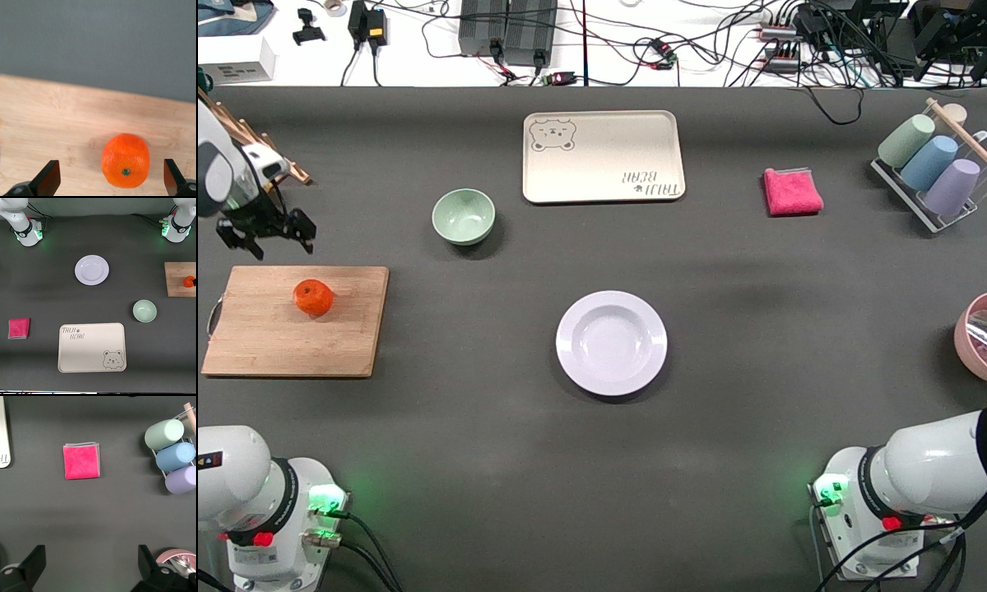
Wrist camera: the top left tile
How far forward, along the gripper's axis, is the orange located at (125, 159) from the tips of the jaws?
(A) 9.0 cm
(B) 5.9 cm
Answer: B
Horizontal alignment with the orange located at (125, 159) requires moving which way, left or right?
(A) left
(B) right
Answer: B
